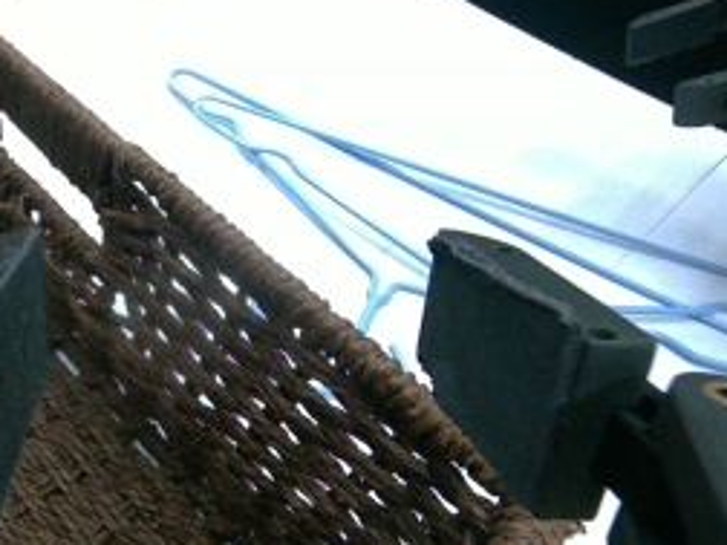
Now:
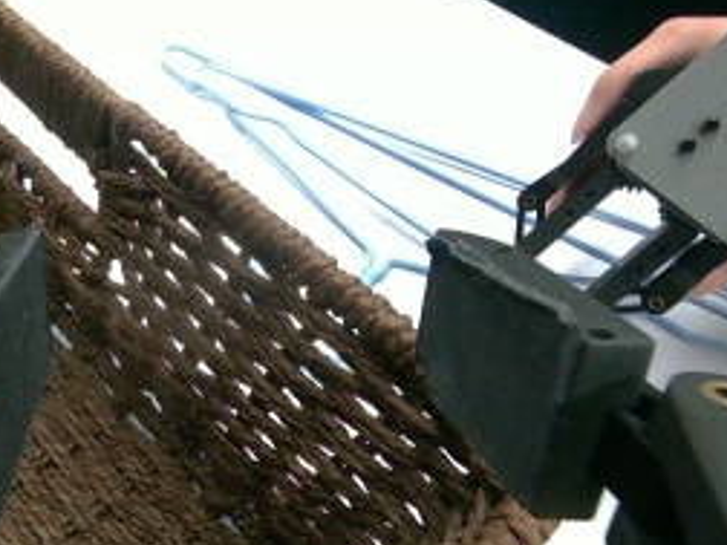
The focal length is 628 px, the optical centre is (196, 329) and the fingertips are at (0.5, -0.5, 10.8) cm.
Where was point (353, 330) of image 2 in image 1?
[345, 371]
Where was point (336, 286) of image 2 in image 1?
[327, 330]
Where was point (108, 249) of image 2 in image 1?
[112, 283]
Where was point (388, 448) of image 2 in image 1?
[380, 485]
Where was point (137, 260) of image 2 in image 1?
[139, 295]
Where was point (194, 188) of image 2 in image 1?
[192, 229]
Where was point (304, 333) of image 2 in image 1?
[298, 372]
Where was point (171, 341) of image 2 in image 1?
[173, 374]
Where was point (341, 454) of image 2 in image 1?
[336, 489]
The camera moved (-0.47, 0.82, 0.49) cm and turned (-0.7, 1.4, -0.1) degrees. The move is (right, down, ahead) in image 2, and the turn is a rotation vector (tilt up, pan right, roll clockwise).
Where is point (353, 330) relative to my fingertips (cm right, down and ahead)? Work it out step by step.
Match in image 1: (345, 371)
Lens distortion: small
With the camera's turn undone = (345, 371) rotated by (0.7, -1.4, 0.1) degrees = (329, 363)
Disparity in y = 363 - 330 = 33 px
Pixels from centre = 363 - 329 = 34 px
Depth = (focal length * move down - pixels from centre * move ahead) / disparity = (628 * 0.82 - 34 * 0.49) / 33 = (514.96 - 16.66) / 33 = 498.3 / 33 = 15.1 cm
Right of the camera = (x - centre x) * depth / focal length = (353 - 196) * 15.1 / 628 = 3.8 cm
Down from the camera = (y - centre y) * depth / focal length = (330 - 329) * 15.1 / 628 = 0.0 cm
Offset = (right, down, depth) - fingertips = (3.8, 0.0, 15.1) - (0.5, -0.5, 10.8) = (3.3, 0.5, 4.3) cm
Between the fingers? no
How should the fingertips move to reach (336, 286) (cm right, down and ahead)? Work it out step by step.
Match in image 1: (327, 330)
Lens distortion: small
With the camera's turn undone = (327, 330) rotated by (0.7, -1.4, 0.1) degrees = (311, 323)
Disparity in y = 323 - 286 = 37 px
Pixels from centre = 323 - 329 = -6 px
Depth = (focal length * move down - pixels from centre * move ahead) / disparity = (628 * 0.82 - (-6) * 0.49) / 37 = (514.96 - (-2.94)) / 37 = 517.9 / 37 = 14.0 cm
Right of the camera = (x - centre x) * depth / focal length = (336 - 196) * 14.0 / 628 = 3.1 cm
Down from the camera = (y - centre y) * depth / focal length = (286 - 329) * 14.0 / 628 = -1.0 cm
Offset = (right, down, depth) - fingertips = (3.1, -1.0, 14.0) - (0.5, -0.5, 10.8) = (2.6, -0.5, 3.2) cm
Between the fingers? no
